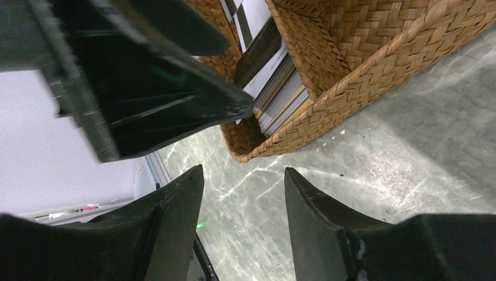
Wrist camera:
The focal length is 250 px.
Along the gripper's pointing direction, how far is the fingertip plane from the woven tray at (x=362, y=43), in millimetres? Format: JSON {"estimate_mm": 93}
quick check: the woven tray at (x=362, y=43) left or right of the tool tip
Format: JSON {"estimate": "right"}
